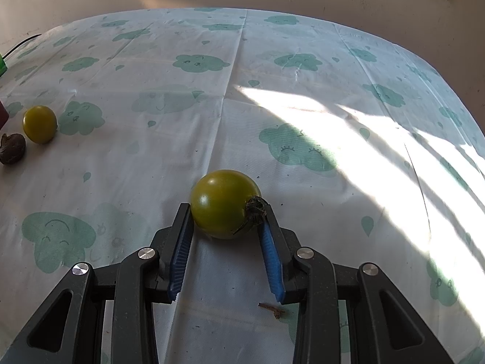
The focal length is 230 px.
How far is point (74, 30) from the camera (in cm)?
38.3
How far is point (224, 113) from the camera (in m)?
0.185
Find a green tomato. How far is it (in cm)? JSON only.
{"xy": [222, 203], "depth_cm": 10.2}
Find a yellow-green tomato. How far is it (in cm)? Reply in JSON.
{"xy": [40, 124], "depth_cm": 14.7}
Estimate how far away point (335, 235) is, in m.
0.118
